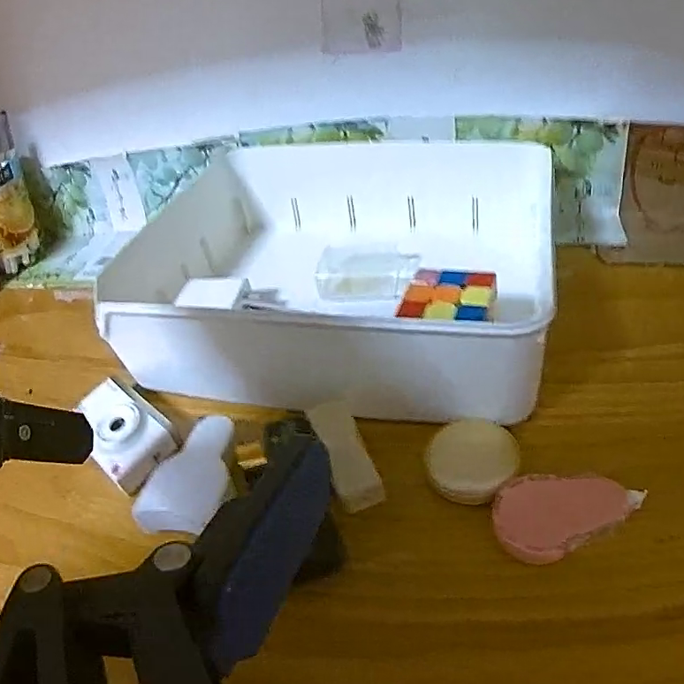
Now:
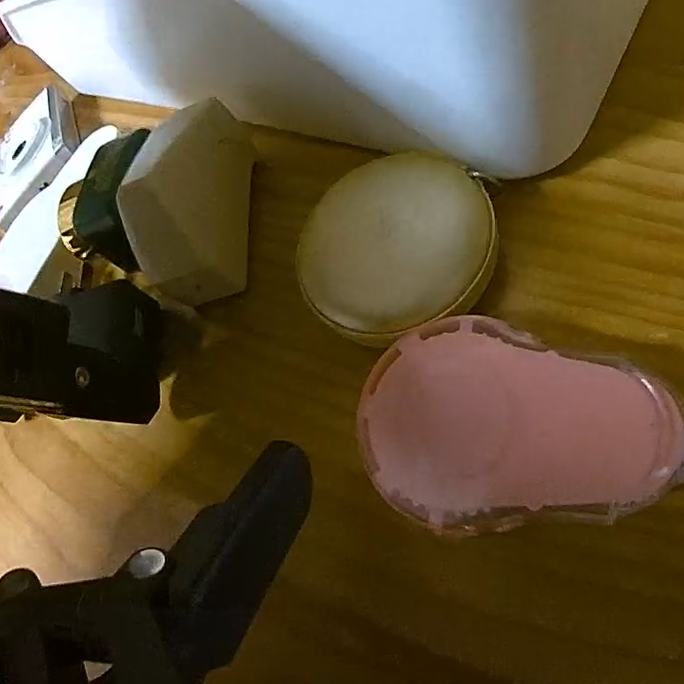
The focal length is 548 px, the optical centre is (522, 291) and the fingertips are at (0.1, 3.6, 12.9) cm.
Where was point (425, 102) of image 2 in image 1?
[466, 398]
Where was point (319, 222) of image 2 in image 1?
[434, 454]
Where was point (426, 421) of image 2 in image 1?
[526, 516]
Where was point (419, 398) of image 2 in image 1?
[519, 509]
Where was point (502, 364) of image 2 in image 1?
[547, 487]
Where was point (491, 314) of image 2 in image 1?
[532, 473]
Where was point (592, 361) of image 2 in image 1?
[581, 477]
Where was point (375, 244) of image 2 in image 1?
[471, 458]
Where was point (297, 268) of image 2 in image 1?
[431, 476]
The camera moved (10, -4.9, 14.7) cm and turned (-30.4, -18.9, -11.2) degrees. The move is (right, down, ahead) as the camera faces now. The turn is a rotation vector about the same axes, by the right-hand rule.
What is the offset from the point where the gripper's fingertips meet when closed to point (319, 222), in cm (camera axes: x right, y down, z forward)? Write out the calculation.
Same point in image 1: (434, 454)
Lens distortion: small
Corrected for the turn = (434, 454) rotated by (30.4, 18.9, 11.2) degrees = (619, 153)
Shift in x = 619 − 319 = 300 px
Pixels from centre = 619 − 522 = 97 px
Depth = (focal length × move right − pixels from centre × move ahead) / shift = (548 × 10 − 97 × 14.7) / 300 = (5480 − 1425.9) / 300 = 4054.1 / 300 = 13.5 cm
Right of the camera ≈ -5.3 cm
Down from the camera ≈ -1.8 cm
Offset = (right, down, depth) − fingertips = (-5.3, -1.8, 13.5) − (0.1, 3.6, 12.9) = (-5.4, -5.4, 0.6) cm
Is that point where the fingertips would close? no
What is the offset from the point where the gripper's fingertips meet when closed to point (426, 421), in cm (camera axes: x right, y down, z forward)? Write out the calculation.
Same point in image 1: (526, 516)
Lens distortion: small
Corrected for the turn = (526, 516) rotated by (30.4, 18.9, 11.2) degrees = (695, 231)
Shift in x = 695 − 426 = 269 px
Pixels from centre = 695 − 522 = 173 px
Depth = (focal length × move right − pixels from centre × move ahead) / shift = (548 × 10 − 173 × 14.7) / 269 = (5480 − 2543.1) / 269 = 2936.9 / 269 = 10.9 cm
Right of the camera = (x − centre x) × depth / focal length = (426 − 522) × 10.9 / 548 = -1.9 cm
Down from the camera = (y − centre y) × depth / focal length = (421 − 291) × 10.9 / 548 = 2.6 cm
Offset = (right, down, depth) − fingertips = (-1.9, 2.6, 10.9) − (0.1, 3.6, 12.9) = (-2.0, -1.0, -2.0) cm
Is that point where the fingertips would close? maybe
